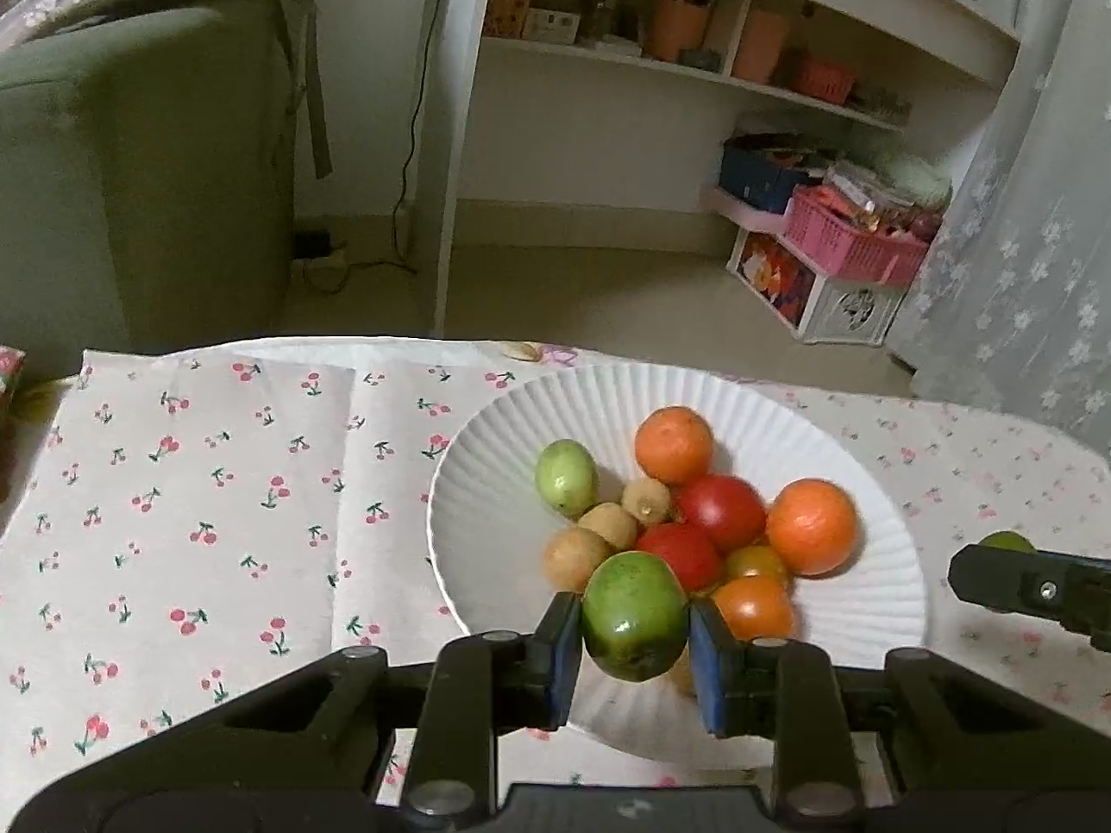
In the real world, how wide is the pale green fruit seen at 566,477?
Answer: 27 mm
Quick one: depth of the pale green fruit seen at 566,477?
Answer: 258 mm
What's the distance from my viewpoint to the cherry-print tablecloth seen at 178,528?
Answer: 237 mm
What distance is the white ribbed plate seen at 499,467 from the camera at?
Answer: 269 mm
